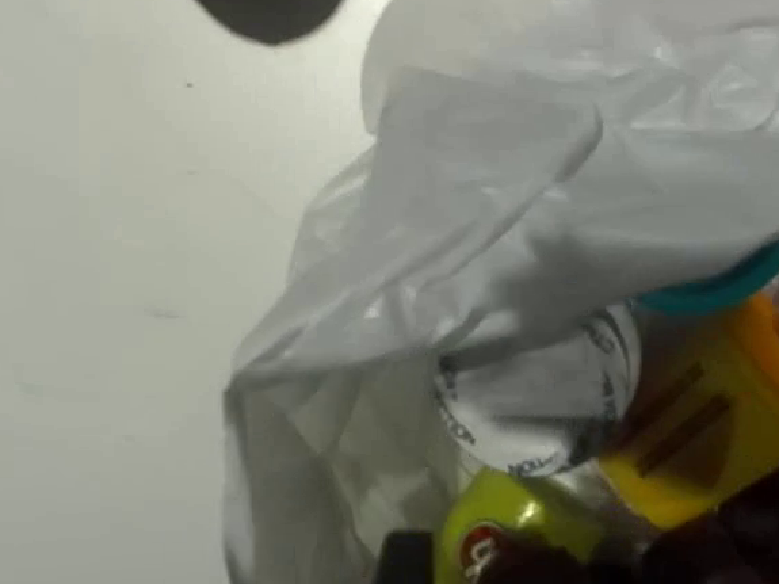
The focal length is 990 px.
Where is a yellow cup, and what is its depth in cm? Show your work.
Location: (737, 405)
Opposite edges: (676, 349), (753, 482)
Apparent size = sqrt((753 - 676)^2 + (482 - 349)^2) = 154 px
Real size: about 3.8 cm
Depth = focal length * real size / apparent size = 990 * 3.8 / 154 = 24.4 cm
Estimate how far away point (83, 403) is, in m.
0.297
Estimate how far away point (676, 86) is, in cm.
17.0
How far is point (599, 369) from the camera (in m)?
0.196
